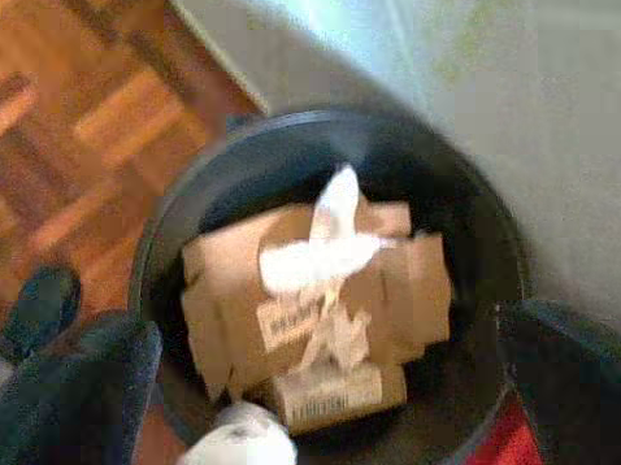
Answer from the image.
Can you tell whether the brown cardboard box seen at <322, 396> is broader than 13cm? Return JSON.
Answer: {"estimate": false}
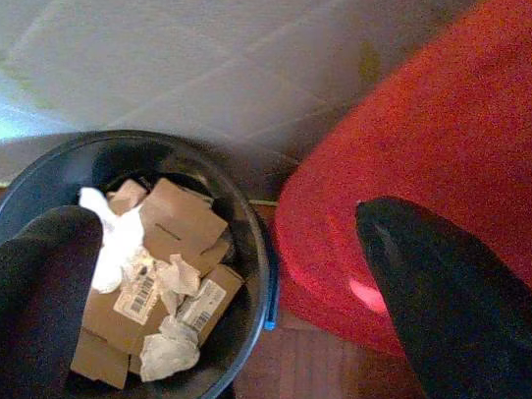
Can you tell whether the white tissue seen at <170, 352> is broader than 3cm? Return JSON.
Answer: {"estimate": true}
